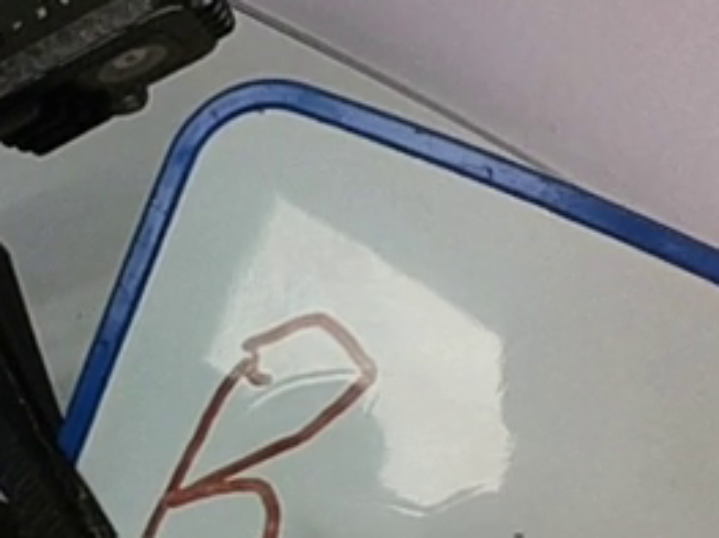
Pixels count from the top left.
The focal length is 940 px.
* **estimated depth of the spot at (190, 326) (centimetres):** 17.2
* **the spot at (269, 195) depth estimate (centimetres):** 17.0
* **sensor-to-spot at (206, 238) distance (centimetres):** 17.2
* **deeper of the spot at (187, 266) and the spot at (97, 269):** spot at (97, 269)
